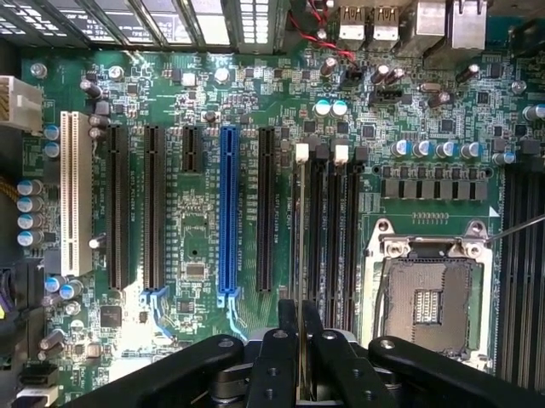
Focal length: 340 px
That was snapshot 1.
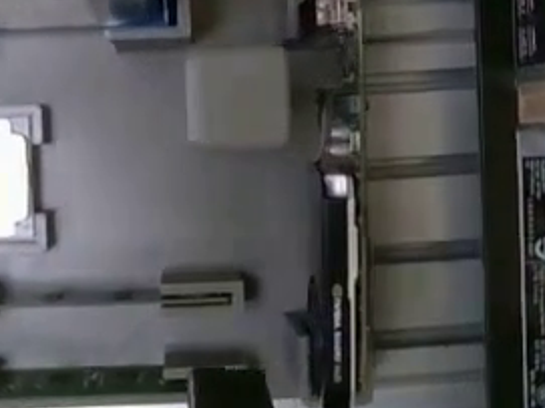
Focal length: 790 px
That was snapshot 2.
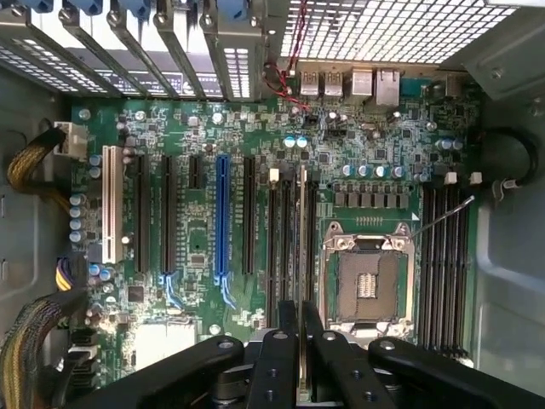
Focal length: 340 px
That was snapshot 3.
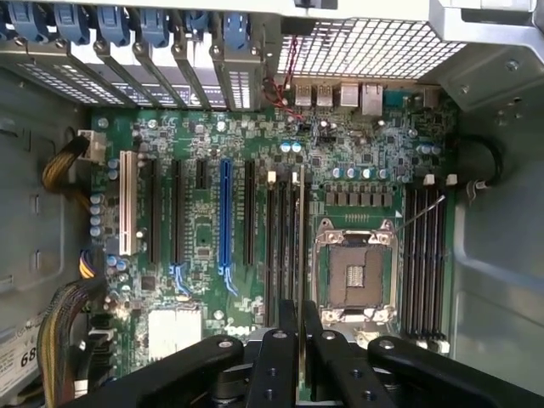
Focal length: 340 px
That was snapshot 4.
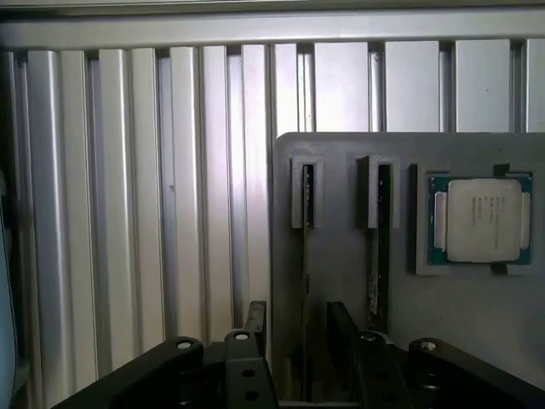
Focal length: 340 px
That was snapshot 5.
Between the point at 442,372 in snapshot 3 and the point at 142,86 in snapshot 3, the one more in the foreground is the point at 442,372 in snapshot 3.
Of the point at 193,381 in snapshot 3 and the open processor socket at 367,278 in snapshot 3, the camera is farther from the open processor socket at 367,278 in snapshot 3.
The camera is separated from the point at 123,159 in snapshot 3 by 24.4cm.
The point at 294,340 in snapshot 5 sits 18.7cm from the camera.
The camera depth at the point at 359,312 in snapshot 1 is 19.3cm.
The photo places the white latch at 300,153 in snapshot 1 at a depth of 17.2cm.
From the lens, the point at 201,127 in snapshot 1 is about 18.7cm away.
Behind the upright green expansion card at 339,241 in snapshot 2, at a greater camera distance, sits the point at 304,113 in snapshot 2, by 6.6cm.
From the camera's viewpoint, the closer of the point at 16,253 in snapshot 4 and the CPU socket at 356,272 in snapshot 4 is the point at 16,253 in snapshot 4.
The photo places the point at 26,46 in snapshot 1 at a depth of 18.1cm.
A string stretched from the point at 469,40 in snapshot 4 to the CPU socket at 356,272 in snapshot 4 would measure 19.7cm.
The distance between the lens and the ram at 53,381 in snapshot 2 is 34.8cm.
